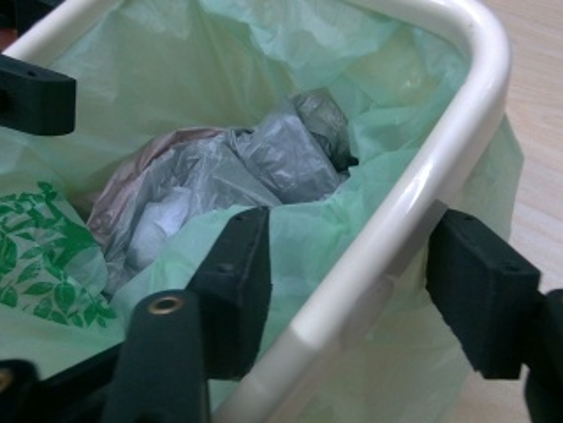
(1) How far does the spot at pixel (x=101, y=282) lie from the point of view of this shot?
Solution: 153 millimetres
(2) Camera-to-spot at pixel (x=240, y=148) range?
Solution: 169 millimetres
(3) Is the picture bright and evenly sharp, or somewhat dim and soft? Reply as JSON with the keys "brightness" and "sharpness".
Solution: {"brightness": "somewhat dim", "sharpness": "soft"}
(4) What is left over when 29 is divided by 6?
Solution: A remainder of 5.
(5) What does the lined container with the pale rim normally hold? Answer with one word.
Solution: Trash
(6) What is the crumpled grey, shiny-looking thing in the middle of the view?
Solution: It is a crumpled grey plastic bag.
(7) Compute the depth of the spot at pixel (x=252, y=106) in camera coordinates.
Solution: 192 millimetres
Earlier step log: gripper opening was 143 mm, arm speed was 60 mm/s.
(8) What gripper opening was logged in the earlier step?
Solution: It was 143 mm.
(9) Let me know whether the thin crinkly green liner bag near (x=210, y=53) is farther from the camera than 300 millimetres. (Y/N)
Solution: N
